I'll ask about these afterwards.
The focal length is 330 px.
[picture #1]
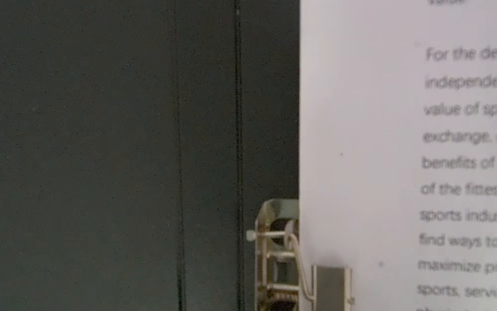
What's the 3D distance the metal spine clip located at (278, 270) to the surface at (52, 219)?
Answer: 8.1 cm
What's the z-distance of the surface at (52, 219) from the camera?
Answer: 11.9 cm
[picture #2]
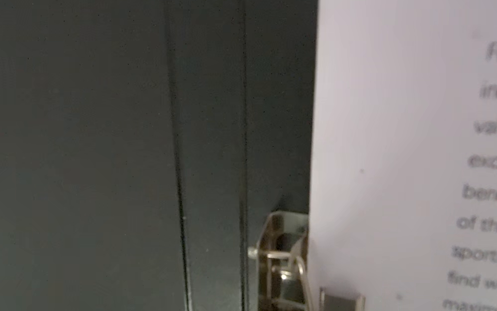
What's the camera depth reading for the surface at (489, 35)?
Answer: 6.8 cm
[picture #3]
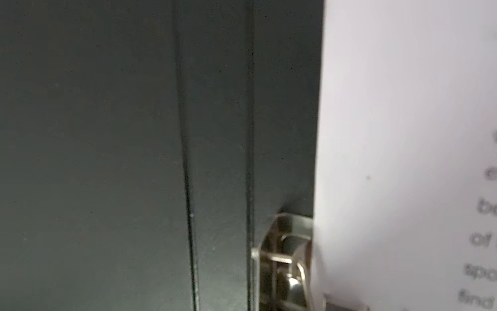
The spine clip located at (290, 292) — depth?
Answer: 8.6 cm
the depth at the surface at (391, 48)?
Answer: 6.6 cm
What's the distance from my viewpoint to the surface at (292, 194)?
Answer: 9.0 cm
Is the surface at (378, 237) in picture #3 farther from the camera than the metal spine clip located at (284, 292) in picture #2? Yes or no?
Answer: No
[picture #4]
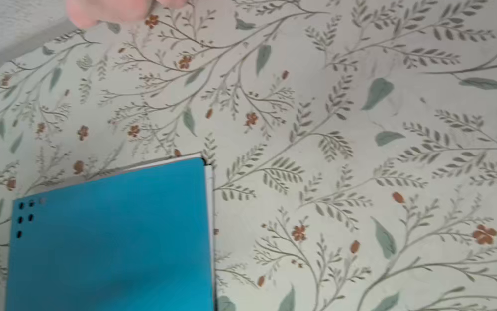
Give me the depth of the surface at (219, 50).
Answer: 36.6 cm
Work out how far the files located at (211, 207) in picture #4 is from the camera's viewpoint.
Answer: 31.8 cm
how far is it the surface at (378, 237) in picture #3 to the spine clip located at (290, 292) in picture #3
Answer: 2.9 cm
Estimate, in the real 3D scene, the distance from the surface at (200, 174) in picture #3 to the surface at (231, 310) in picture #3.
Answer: 4.6 cm
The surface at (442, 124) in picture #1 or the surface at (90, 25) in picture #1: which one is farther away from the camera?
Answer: The surface at (90, 25) in picture #1
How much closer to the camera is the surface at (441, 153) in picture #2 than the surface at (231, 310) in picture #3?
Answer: 3.5 cm
